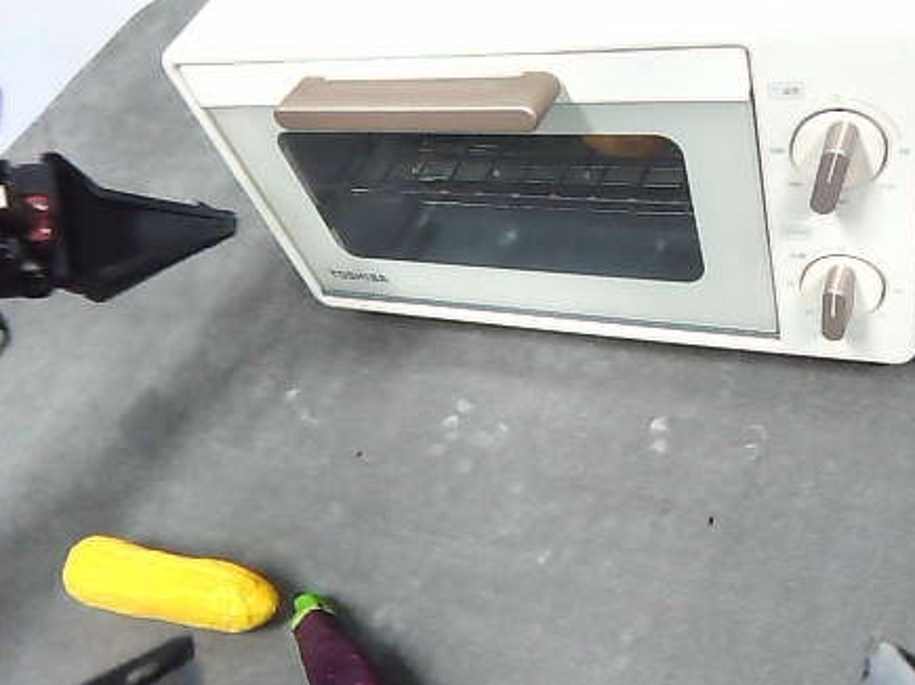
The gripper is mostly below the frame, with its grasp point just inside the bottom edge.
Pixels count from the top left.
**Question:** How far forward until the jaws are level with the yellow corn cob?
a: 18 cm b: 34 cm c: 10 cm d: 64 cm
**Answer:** b

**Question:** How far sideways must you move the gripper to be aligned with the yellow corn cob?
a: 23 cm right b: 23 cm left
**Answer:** b

